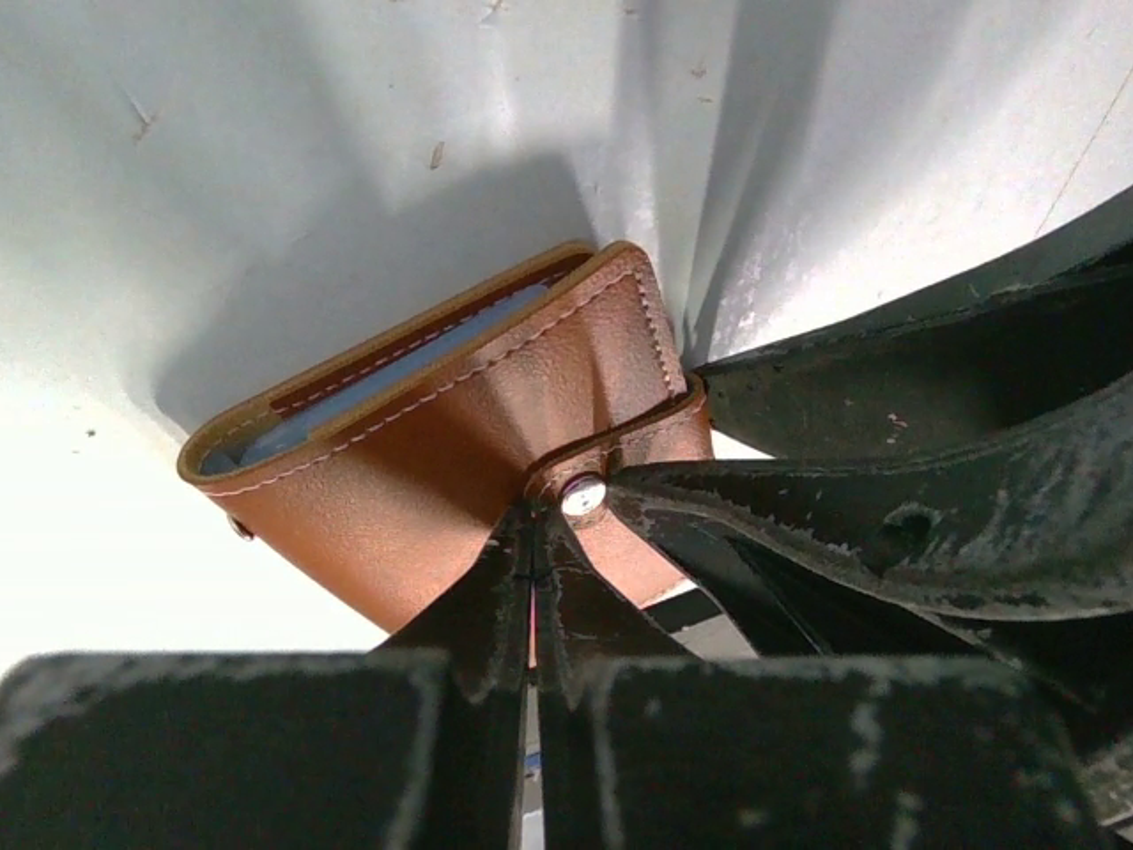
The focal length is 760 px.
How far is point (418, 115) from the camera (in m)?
0.099
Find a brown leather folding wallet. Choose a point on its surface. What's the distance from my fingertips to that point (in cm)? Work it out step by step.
Where the fingertips would meet: pixel (535, 524), depth ~ 14.9 cm
Brown leather folding wallet: pixel (524, 390), depth ~ 12.6 cm
Ahead = object depth - fingertip depth = 12.6 - 14.9 = -2.3 cm
Right of the fingertips ~ -0.1 cm
Down from the fingertips ~ -2.5 cm
Total distance = sqrt(ahead**2 + right**2 + down**2) = sqrt((-2.3)**2 + (-0.1)**2 + (-2.5)**2) = 3.4 cm
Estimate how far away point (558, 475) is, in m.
0.141
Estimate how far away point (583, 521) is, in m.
0.151
